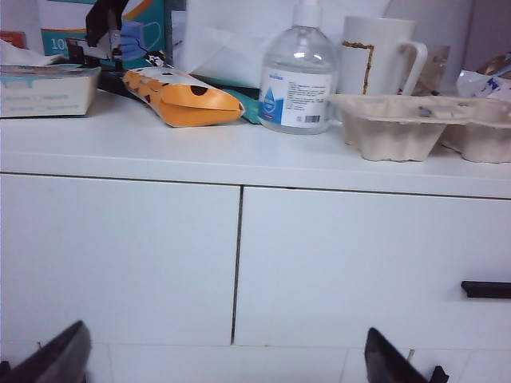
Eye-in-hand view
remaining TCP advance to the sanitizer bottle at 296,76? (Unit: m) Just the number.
0.312
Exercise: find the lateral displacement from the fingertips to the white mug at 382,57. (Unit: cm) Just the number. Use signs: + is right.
14.2
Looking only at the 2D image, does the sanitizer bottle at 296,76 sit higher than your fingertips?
yes
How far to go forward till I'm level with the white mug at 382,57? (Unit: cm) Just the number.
37.8
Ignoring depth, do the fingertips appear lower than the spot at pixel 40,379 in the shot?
no
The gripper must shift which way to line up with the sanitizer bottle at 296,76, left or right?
right
